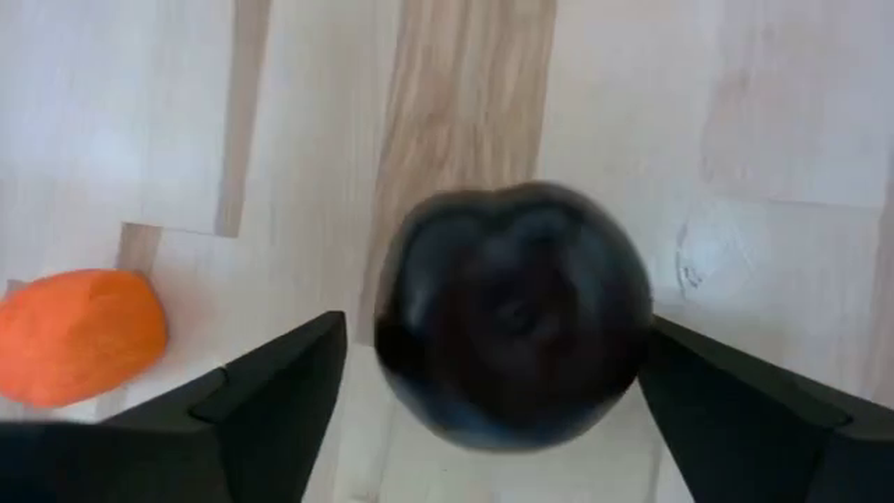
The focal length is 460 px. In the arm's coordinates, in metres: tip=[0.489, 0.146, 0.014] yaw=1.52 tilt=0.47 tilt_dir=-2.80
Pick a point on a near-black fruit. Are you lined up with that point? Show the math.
Near-black fruit: at (513, 322)
Going straight down, the gripper lands at: (491, 330)
Gap right in the image: about 0.006 m
Gap up in the image: about 0.004 m
Image right, in the arm's axes = (cos(yaw), sin(yaw)) = (cos(1.52), sin(1.52)) = (0.051, 0.999)
Image up, in the arm's axes = (-sin(yaw), cos(yaw)) = (-0.999, 0.051)
Move = gap right * image right + gap up * image up = 0.006 * (0.051, 0.999) + 0.004 * (-0.999, 0.051) = (-0.004, 0.006) m
Target = tip + move = (0.489, 0.146) + (-0.004, 0.006) = (0.485, 0.152) m
Distance to move = sqrt((-0.004)^2 + 0.006^2) = 0.007 m
Lined up (within 0.02 m)? 0.007 < 0.02, so yes
